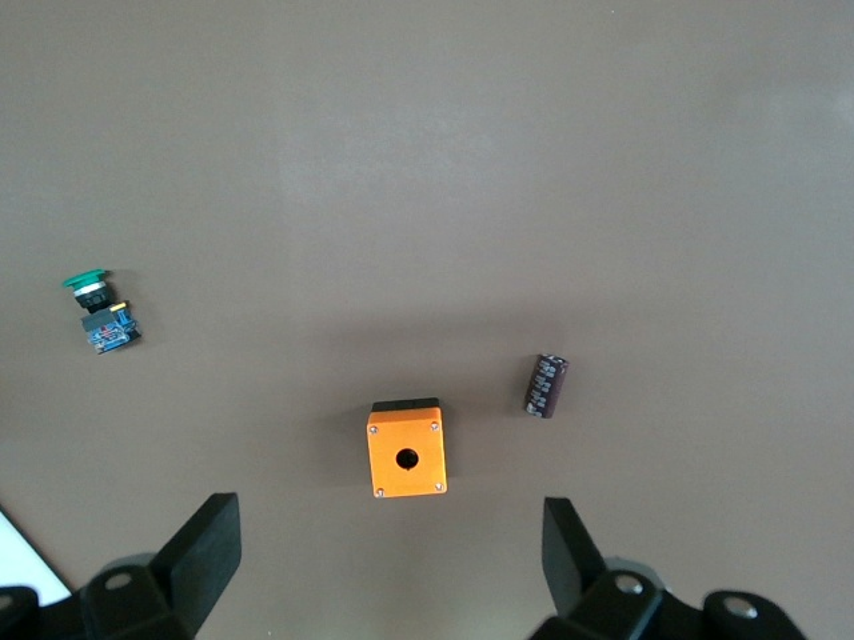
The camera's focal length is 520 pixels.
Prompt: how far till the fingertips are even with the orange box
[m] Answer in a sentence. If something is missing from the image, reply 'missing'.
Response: Depth-wise, along the approach, the orange box lies in front of the fingers by 0.341 m.

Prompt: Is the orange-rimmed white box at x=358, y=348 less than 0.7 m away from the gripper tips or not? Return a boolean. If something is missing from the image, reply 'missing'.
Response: missing

